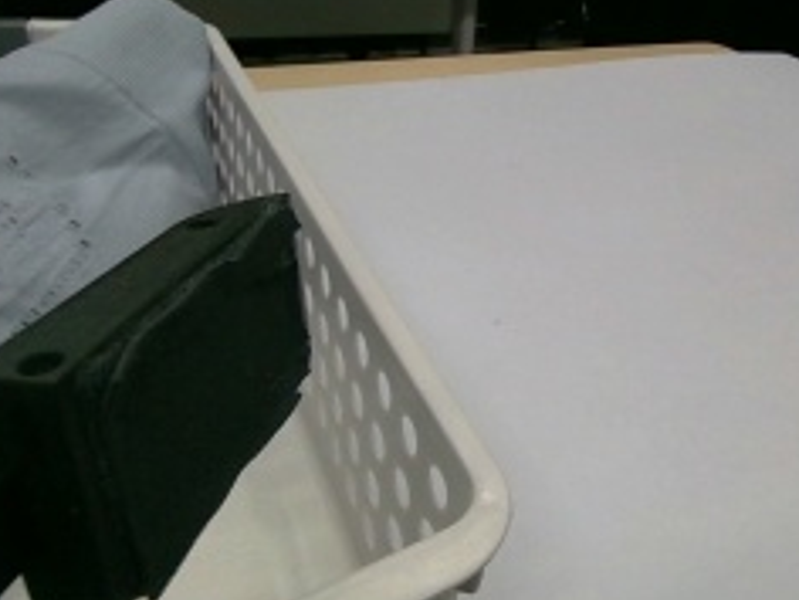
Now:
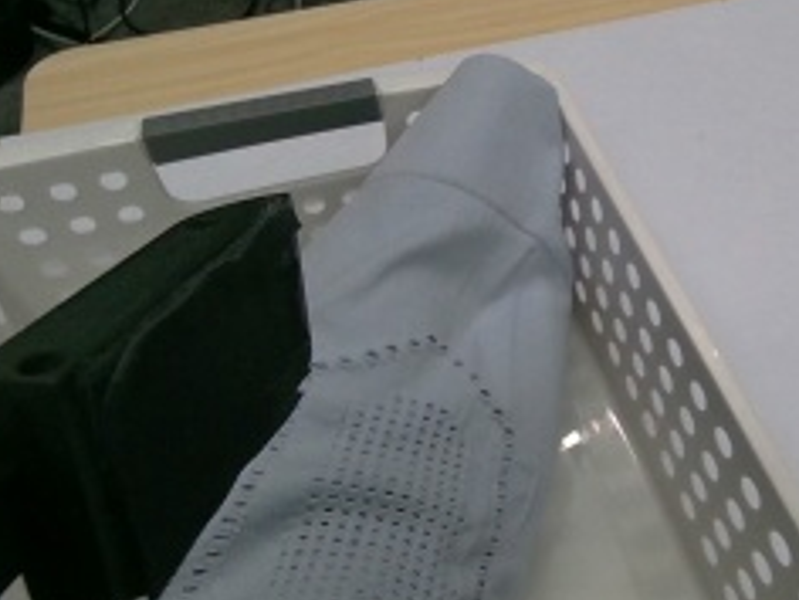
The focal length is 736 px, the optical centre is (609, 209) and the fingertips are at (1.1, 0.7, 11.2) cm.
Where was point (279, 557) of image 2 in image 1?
out of view
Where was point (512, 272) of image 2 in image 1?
[131, 147]
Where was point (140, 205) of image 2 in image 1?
out of view
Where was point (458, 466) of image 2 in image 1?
[9, 248]
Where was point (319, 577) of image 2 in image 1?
out of view
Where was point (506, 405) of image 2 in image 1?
[87, 223]
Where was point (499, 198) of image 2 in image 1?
[122, 80]
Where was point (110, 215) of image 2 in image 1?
out of view
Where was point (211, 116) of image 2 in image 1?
out of view
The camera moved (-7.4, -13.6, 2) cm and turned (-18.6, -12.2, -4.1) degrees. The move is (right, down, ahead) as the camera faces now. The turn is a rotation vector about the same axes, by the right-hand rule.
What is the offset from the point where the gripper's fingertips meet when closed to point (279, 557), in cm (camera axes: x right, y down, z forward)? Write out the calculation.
Same point in image 1: out of view, so can't triangulate
Depth: about 16.8 cm
Right of the camera = (x - centre x) * depth / focal length = (279 - 609) * 16.8 / 736 = -7.5 cm
Down from the camera = (y - centre y) * depth / focal length = (557 - 209) * 16.8 / 736 = 7.9 cm
Offset = (right, down, depth) - fingertips = (-7.5, 7.9, 16.8) - (1.1, 0.7, 11.2) = (-8.6, 7.2, 5.6) cm
Is that point where the fingertips would close? no
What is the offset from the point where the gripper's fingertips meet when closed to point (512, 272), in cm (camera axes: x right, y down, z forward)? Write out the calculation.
Same point in image 1: (131, 147)
Lens distortion: small
Corrected for the turn = (131, 147) rotated by (18.6, 12.2, 4.1) degrees = (314, -118)
Shift in y = -118 - 272 = -390 px
Pixels from centre = -118 - 209 = -327 px
Depth = (focal length * move down - pixels from centre * move ahead) / shift = (736 * (-13.6) - (-327) * 2) / (-390) = (-10009.6 - (-654)) / (-390) = -9355.6 / (-390) = 24.0 cm
Right of the camera = (x - centre x) * depth / focal length = (512 - 609) * 24.0 / 736 = -3.2 cm
Down from the camera = (y - centre y) * depth / focal length = (272 - 209) * 24.0 / 736 = 2.1 cm
Offset = (right, down, depth) - fingertips = (-3.2, 2.1, 24.0) - (1.1, 0.7, 11.2) = (-4.3, 1.4, 12.8) cm
Is that point where the fingertips would close? no
